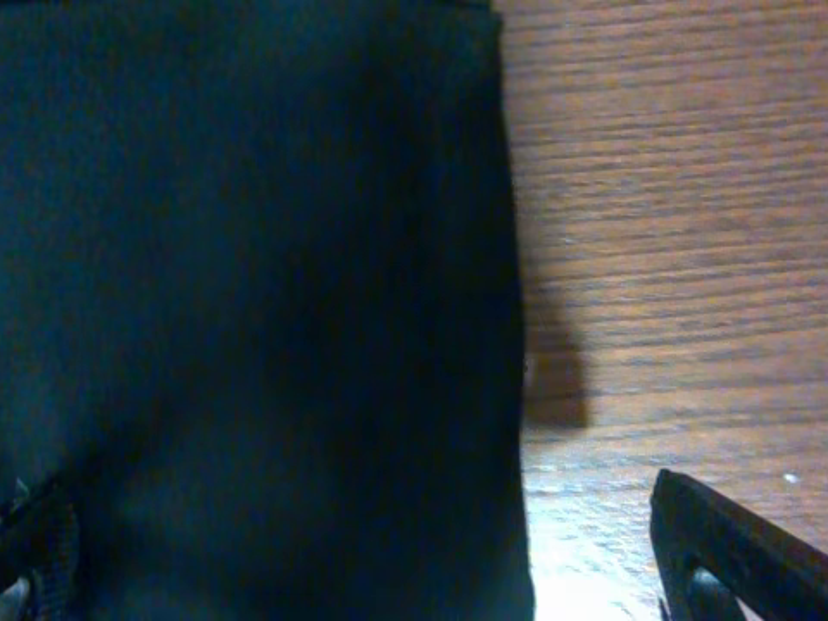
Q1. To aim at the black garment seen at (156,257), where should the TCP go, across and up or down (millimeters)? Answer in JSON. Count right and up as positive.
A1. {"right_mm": -36, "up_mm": 35}

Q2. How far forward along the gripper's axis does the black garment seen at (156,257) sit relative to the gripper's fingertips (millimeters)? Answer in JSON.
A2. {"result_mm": 31}

